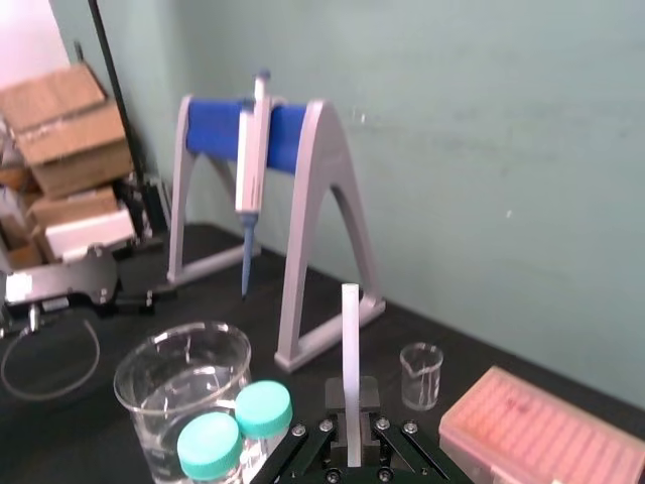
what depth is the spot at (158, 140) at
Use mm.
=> About 1575 mm.
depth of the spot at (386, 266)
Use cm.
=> Maybe 90 cm.
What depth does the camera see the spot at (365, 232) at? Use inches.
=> Close to 18 in.
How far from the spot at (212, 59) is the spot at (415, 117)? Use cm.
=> Looks like 69 cm.
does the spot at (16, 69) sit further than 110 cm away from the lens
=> Yes.
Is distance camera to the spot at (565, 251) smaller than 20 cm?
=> No.
